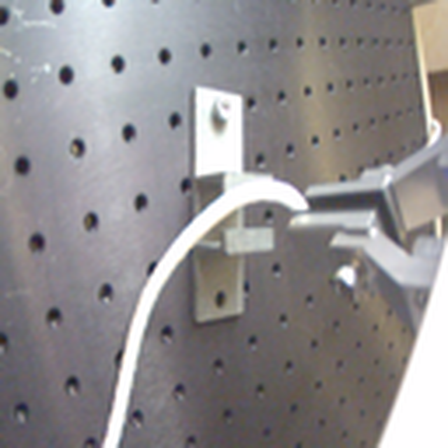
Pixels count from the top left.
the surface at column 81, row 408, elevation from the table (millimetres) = 0
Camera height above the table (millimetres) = 153
